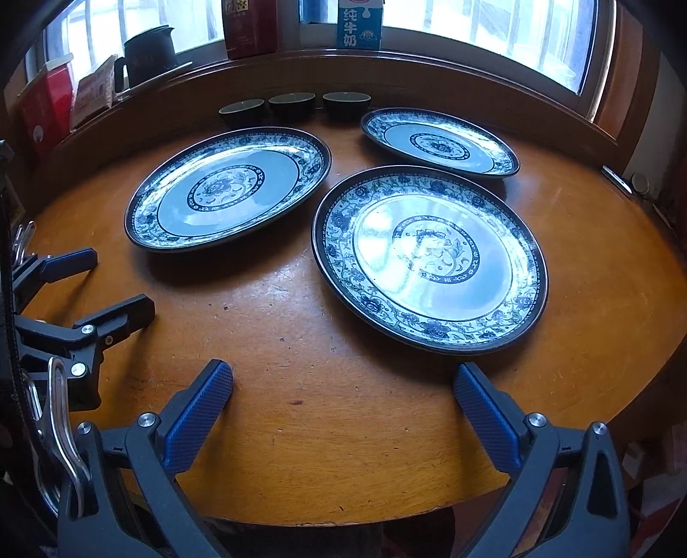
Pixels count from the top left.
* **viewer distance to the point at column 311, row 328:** 12 cm
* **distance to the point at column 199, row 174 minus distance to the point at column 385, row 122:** -6 cm
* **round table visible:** yes
